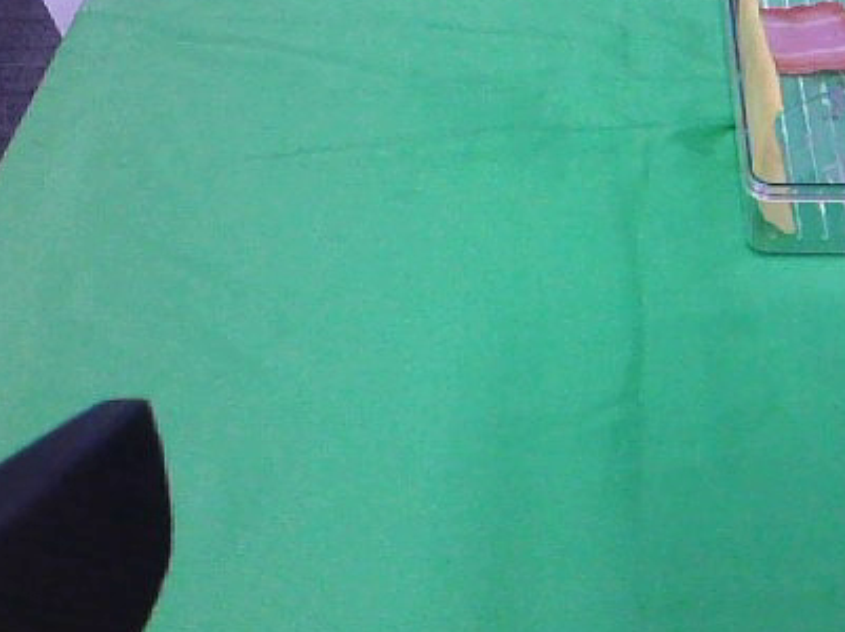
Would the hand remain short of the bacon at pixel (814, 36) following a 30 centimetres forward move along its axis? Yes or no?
Yes.
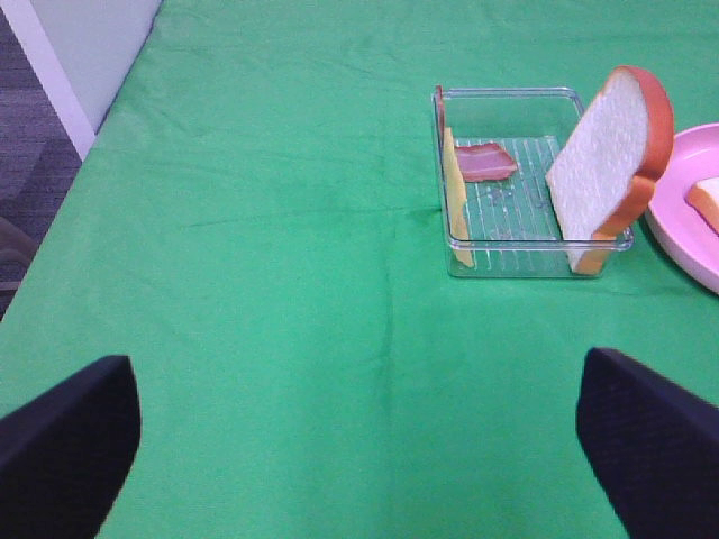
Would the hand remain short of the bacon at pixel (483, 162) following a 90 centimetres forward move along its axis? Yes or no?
No.
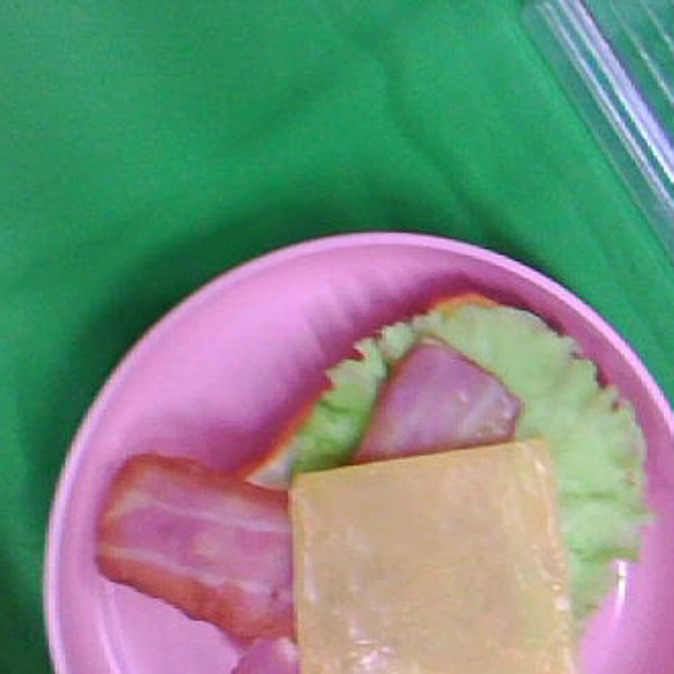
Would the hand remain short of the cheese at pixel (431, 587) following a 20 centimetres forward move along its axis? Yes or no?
No.
